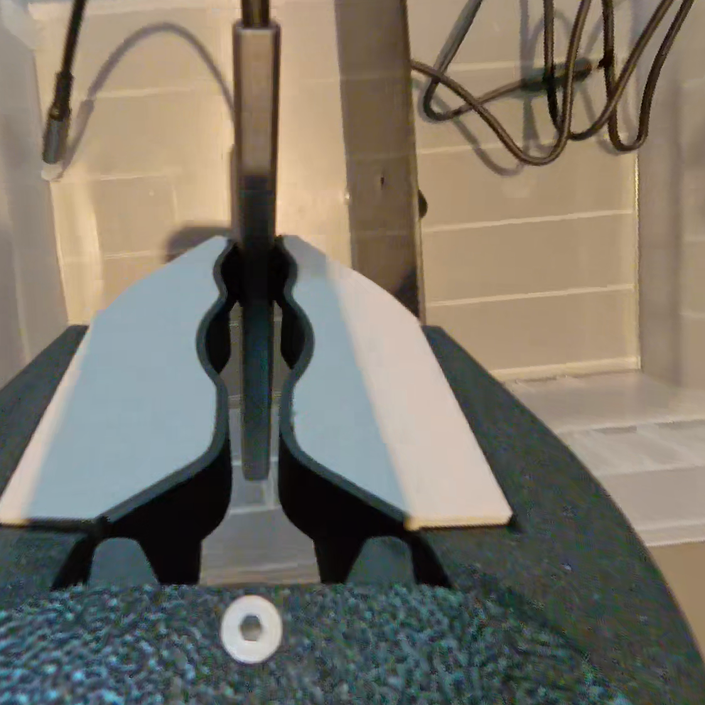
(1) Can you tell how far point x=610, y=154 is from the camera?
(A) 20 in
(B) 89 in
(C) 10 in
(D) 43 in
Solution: C
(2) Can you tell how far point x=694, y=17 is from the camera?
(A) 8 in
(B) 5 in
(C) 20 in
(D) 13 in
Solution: A
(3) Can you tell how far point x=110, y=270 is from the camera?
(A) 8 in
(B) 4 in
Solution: A
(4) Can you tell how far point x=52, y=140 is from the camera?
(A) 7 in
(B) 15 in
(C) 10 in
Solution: A
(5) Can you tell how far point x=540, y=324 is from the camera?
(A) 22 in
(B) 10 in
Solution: B
